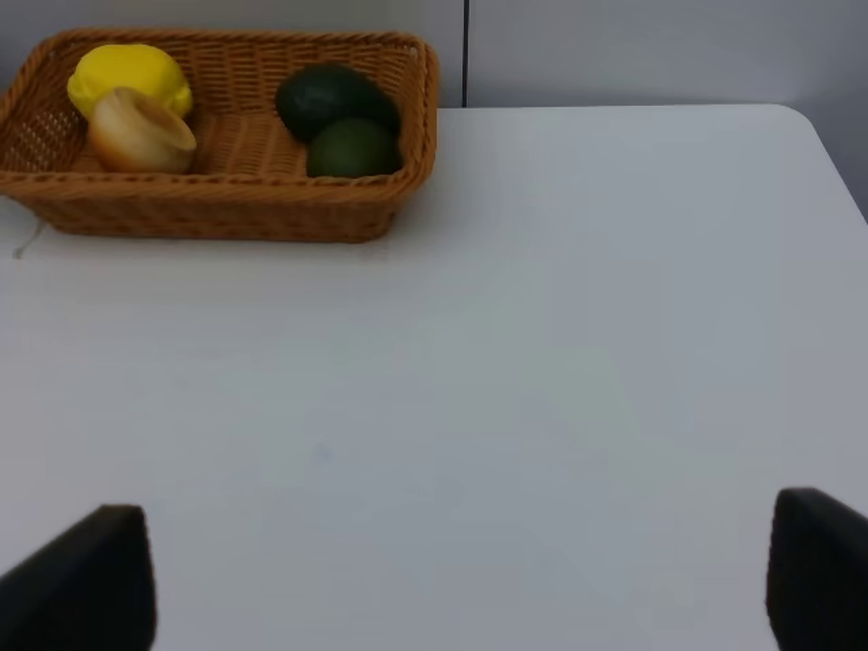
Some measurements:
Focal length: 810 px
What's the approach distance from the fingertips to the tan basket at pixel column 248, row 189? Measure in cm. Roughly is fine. The gripper's remaining advance to be level with the tan basket is 40 cm.
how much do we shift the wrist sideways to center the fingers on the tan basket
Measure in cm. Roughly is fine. For the fingers to line up with the tan basket, the hand should shift 11 cm left.
